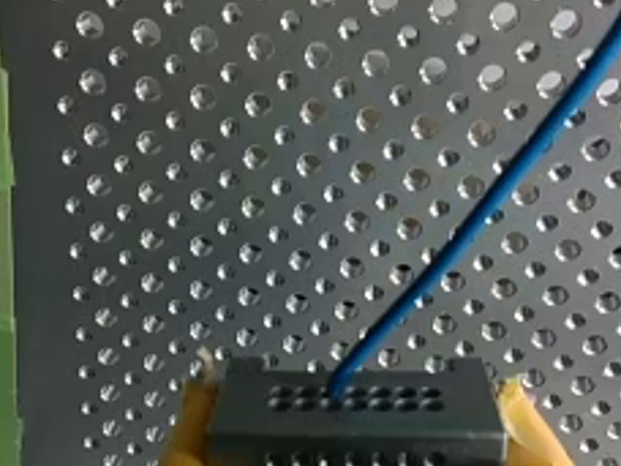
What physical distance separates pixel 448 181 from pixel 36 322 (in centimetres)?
18.4

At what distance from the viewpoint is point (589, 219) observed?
299 millimetres

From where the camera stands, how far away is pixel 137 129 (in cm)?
30.8

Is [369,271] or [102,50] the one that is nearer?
[102,50]

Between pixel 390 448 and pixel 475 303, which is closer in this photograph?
pixel 390 448

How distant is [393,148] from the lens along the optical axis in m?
0.30

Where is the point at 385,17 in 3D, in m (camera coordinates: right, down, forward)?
(0.025, -0.071, 0.279)

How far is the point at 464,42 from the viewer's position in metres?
0.28

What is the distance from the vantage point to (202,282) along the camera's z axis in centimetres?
33.3

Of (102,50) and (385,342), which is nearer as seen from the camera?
(102,50)

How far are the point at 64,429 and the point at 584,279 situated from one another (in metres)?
0.24

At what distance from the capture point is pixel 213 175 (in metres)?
0.31

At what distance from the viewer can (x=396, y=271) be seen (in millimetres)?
324

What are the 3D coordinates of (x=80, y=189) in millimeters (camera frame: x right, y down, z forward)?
(-88, -16, 322)

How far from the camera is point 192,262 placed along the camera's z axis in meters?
0.33

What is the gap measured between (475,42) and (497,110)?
2.4 cm

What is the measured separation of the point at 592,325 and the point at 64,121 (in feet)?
0.71
